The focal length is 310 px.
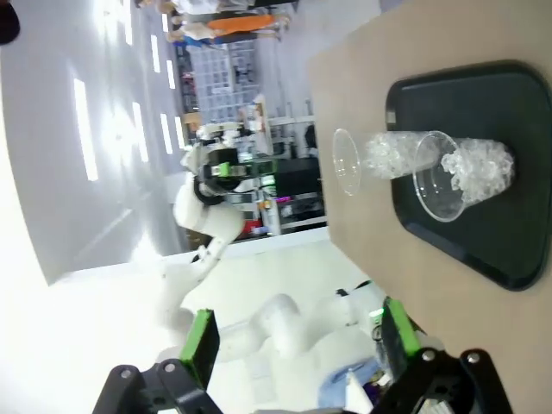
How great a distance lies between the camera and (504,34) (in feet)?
0.780

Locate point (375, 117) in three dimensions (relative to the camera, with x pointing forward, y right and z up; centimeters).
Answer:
(67.7, 24.4, 23.0)

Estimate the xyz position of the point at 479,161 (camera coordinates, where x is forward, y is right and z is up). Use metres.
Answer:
(0.275, 0.220, 0.058)

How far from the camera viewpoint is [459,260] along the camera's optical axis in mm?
444

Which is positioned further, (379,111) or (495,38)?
(379,111)

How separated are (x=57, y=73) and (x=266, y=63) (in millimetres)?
3404

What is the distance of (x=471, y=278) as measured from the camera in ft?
1.386

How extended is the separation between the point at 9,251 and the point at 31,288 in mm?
267

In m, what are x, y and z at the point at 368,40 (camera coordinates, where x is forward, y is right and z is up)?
(0.584, 0.213, 0.383)

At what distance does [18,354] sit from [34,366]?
130 millimetres

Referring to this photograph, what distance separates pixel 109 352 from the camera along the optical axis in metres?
1.358

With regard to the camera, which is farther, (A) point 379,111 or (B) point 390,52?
(A) point 379,111

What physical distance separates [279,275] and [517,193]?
1.498 m

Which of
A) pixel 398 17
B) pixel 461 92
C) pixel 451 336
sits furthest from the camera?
pixel 451 336

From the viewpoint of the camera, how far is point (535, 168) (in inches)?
10.15

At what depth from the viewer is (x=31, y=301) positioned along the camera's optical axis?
1.354 m

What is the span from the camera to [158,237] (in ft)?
12.369

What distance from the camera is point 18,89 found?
62.01 inches

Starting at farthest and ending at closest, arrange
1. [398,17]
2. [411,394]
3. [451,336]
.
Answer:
[451,336] → [398,17] → [411,394]

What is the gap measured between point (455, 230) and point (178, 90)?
16.220 feet

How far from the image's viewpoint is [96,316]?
4.521 ft

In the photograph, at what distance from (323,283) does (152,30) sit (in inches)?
181.72

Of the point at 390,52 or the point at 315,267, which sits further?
the point at 315,267
